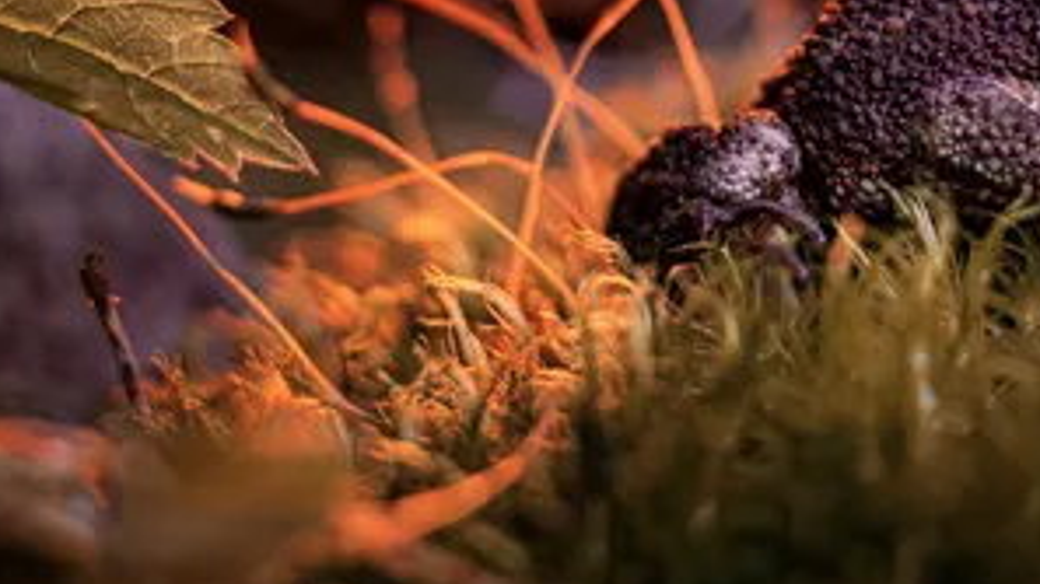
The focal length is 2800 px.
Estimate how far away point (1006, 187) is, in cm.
17.6
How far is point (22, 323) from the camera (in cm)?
22.4
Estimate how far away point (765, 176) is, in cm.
17.7
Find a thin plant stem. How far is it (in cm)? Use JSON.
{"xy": [348, 190], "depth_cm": 19.6}
